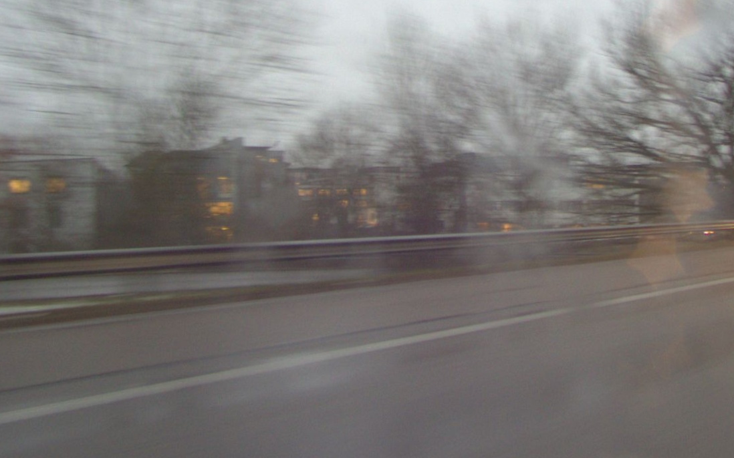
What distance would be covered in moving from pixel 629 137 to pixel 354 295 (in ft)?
77.1

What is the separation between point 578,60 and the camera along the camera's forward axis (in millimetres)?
23620

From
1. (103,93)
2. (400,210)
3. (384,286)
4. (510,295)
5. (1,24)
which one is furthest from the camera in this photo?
(400,210)

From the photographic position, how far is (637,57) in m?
25.0

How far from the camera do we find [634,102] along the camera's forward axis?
28.9 metres

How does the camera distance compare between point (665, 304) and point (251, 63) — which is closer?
point (665, 304)

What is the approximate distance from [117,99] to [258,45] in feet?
11.2

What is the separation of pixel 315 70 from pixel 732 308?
30.9 ft

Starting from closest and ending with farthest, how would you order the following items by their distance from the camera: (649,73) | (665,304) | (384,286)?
(665,304)
(384,286)
(649,73)

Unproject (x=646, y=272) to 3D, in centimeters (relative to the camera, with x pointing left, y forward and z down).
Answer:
(-532, 1251, 80)

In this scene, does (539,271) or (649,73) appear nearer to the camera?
(539,271)

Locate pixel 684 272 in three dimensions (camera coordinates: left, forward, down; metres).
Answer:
(-6.13, 12.62, 0.81)

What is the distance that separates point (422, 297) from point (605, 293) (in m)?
2.87

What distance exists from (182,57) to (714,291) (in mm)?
11249

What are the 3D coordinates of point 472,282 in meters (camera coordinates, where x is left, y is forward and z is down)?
(-1.79, 11.16, 0.86)

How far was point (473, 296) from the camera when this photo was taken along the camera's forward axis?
976 cm

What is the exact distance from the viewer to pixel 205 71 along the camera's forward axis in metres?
14.0

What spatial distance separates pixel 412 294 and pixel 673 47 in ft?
67.0

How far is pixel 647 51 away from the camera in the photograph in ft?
79.1

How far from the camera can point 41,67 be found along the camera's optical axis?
13504mm

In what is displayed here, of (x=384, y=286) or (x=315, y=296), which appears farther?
(x=384, y=286)

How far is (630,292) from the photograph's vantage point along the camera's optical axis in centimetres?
1005

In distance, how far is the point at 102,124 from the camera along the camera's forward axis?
1547 centimetres
